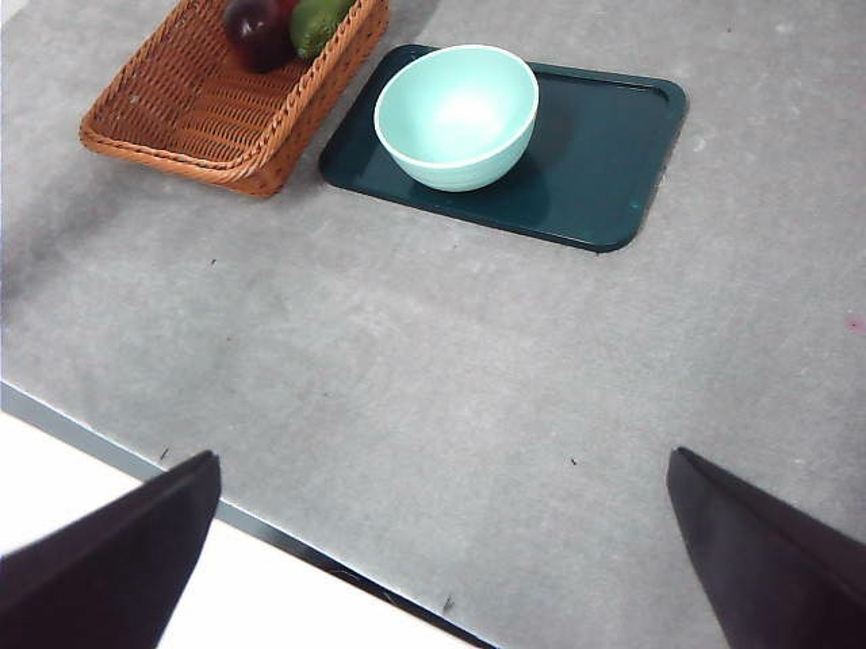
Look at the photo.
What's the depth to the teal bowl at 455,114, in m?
0.486
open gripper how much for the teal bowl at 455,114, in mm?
118
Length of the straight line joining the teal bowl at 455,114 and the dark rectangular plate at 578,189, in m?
0.119
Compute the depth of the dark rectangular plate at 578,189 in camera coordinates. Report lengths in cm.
45.0
